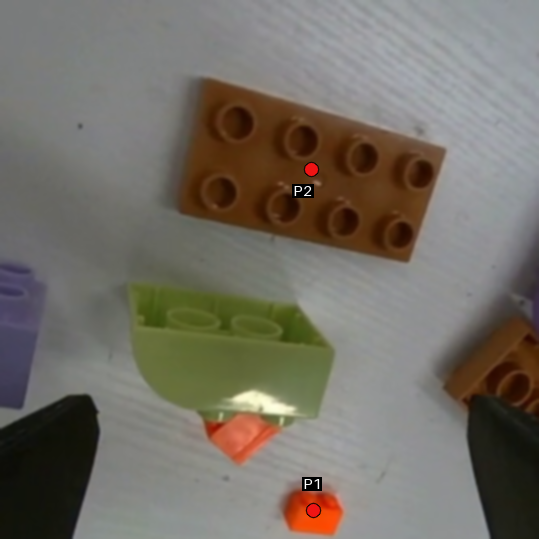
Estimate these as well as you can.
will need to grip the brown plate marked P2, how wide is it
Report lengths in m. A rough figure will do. approximately 0.03 m
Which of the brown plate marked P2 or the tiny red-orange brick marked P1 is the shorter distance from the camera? the brown plate
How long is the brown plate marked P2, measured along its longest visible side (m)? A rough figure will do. approximately 0.06 m
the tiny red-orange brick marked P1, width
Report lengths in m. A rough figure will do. approximately 0.02 m
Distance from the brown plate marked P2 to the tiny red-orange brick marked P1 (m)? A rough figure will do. approximately 0.11 m
